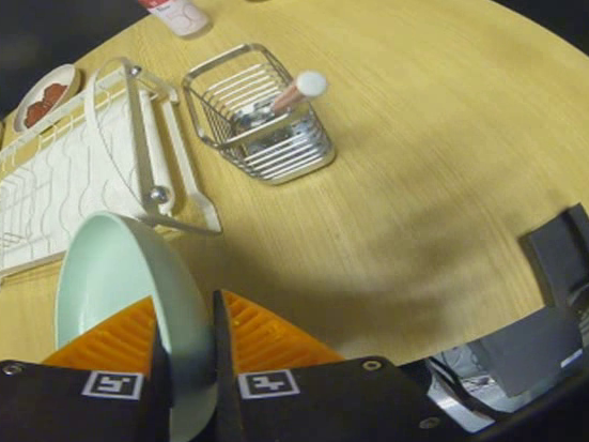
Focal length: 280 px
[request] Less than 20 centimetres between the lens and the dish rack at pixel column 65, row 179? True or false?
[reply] False.
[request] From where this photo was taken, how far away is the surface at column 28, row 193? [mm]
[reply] ~318 millimetres.
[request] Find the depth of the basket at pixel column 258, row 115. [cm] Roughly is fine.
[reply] ~29 centimetres.
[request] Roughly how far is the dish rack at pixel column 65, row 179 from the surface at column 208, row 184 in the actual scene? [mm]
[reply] ~237 millimetres.
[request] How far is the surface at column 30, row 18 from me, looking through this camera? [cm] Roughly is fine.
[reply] ~29 centimetres.
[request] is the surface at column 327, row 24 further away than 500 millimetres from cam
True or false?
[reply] False.
